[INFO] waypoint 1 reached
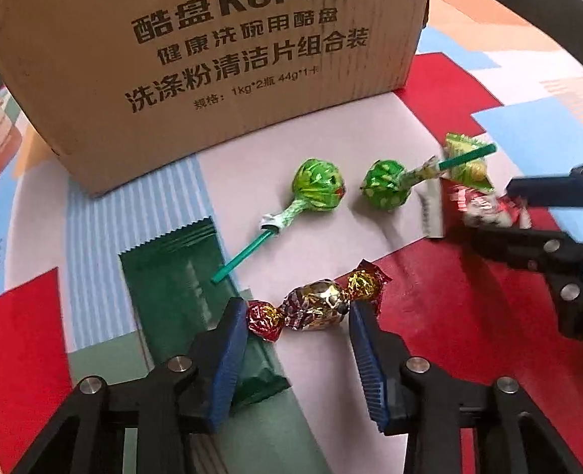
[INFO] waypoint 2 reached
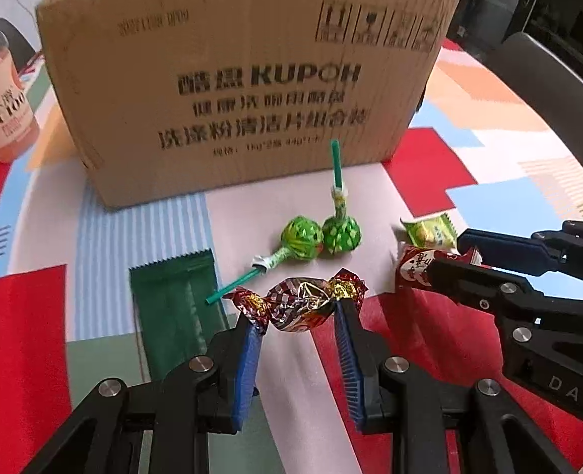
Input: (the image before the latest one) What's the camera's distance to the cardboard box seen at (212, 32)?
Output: 11.4 centimeters
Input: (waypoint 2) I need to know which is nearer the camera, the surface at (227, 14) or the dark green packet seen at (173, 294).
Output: The surface at (227, 14)
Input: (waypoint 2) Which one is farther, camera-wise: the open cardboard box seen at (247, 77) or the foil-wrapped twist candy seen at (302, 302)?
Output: The open cardboard box
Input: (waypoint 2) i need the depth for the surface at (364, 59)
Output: 15.4 centimeters
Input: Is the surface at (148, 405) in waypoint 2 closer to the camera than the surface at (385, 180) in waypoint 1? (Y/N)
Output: Y
